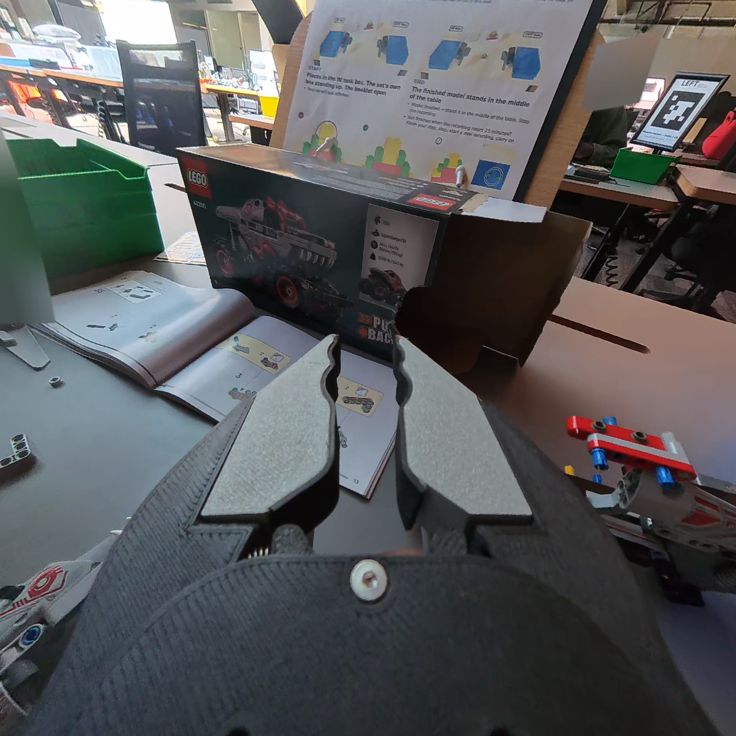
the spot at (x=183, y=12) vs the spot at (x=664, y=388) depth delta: 4554 mm
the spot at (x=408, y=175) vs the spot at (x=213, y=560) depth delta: 284 mm
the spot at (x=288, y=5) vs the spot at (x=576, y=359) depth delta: 1098 mm
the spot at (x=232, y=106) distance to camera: 4925 mm
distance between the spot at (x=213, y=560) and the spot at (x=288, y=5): 2231 mm
